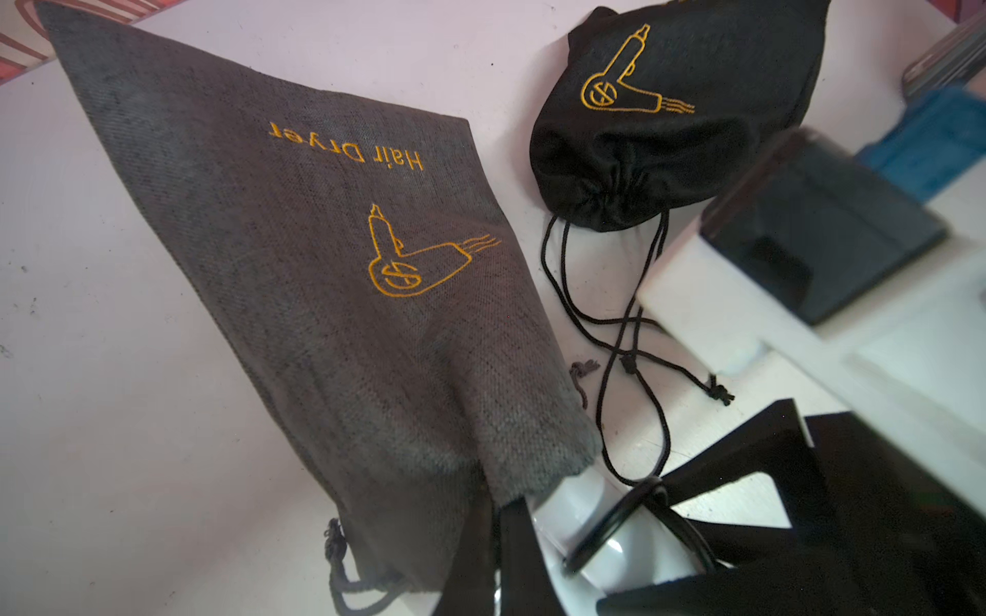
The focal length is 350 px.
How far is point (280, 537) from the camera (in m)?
0.203
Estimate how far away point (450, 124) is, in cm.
26.7
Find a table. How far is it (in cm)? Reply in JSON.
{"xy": [106, 346], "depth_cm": 22.8}
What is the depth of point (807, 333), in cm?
7.2
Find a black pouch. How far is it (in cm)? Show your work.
Location: (667, 122)
Edges: (537, 116), (803, 116)
Size in the image = 803 - 537 = 266 px
Actual size ≈ 17.3 cm
Depth = focal length × actual size / size in the image = 350 × 17.3 / 266 = 22.8 cm
